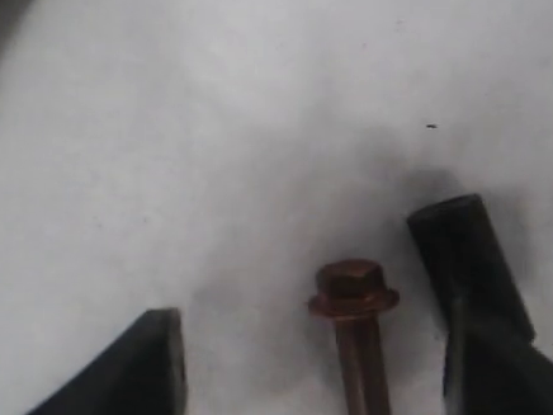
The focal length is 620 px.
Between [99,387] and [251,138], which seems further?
[251,138]

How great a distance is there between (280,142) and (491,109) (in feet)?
0.158

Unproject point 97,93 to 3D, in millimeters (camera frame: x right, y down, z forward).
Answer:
(-39, -25, 137)

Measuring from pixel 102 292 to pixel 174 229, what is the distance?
20mm

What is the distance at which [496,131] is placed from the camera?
0.454ft

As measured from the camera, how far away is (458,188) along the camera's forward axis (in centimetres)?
13.9

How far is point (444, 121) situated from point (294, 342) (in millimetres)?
59

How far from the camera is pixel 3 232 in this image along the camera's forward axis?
137mm

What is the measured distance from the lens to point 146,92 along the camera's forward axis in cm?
13.7

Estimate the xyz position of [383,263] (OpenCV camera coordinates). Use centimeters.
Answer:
(2.4, 1.2, 13.9)

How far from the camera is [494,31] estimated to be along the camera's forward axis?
0.451ft

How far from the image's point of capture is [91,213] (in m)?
0.137

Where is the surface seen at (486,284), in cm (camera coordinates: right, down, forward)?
(4.4, 1.6, 13.0)

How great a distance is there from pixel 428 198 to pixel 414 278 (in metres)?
0.018

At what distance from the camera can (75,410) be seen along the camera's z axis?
0.084 meters

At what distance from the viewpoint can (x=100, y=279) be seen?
138mm

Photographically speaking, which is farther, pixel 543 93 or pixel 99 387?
pixel 543 93

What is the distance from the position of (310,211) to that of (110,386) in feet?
0.206

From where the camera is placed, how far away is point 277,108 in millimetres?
137

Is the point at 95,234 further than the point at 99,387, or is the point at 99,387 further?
the point at 95,234

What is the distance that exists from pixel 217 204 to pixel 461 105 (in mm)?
59
